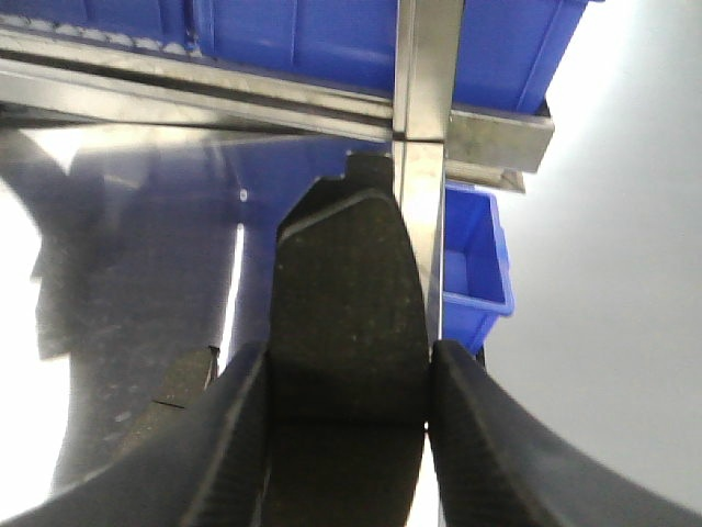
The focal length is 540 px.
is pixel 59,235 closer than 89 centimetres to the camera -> yep
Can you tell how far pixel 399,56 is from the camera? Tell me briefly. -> About 57.0 centimetres.
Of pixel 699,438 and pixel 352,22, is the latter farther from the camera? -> nope
